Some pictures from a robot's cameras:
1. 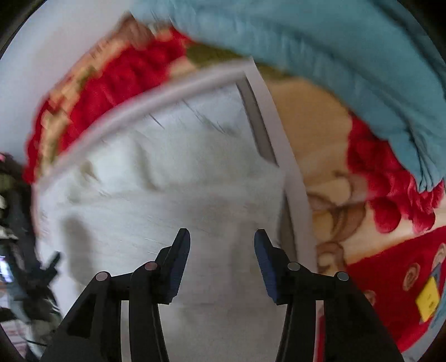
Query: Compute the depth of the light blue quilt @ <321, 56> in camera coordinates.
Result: 19.7 cm
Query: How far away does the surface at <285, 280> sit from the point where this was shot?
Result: 6.6 cm
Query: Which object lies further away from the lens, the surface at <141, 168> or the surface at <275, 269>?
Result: The surface at <141, 168>
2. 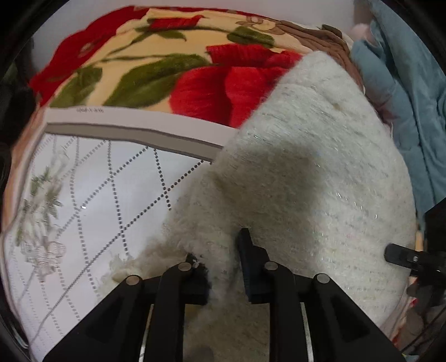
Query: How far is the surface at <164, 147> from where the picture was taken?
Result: 19.6 cm
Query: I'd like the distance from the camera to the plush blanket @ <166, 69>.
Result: 23.8 cm
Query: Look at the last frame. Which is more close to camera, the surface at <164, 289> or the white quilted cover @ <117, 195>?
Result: The surface at <164, 289>
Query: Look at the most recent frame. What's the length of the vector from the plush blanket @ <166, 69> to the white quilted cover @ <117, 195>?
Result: 23.0 cm
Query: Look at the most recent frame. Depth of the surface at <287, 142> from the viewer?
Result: 14.4 cm
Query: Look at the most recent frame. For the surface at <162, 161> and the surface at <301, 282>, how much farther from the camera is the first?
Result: 12.2 cm
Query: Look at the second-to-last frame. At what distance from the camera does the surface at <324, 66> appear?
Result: 20.3 cm
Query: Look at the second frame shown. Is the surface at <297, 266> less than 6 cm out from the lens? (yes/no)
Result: No
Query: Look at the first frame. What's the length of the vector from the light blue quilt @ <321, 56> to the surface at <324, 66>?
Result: 2.2 cm
